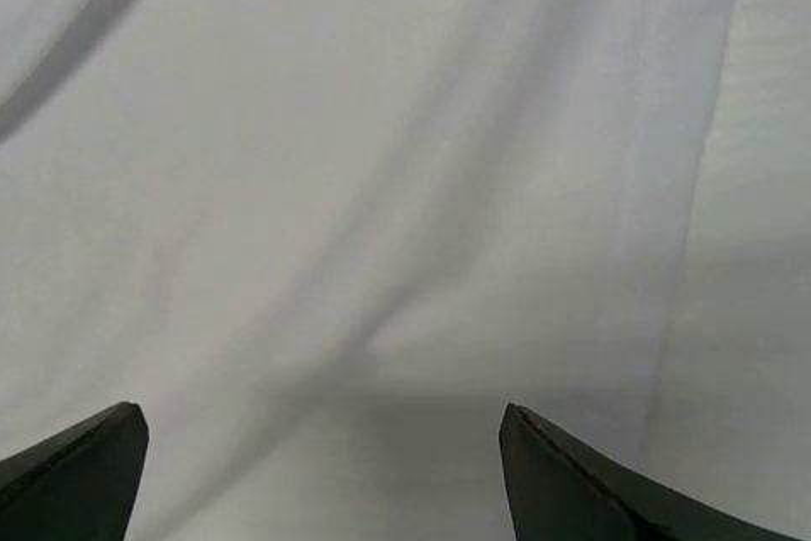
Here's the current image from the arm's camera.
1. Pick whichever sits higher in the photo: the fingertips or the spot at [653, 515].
the fingertips
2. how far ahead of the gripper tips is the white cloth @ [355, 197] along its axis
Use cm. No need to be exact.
9
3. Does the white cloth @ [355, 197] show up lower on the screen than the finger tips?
no
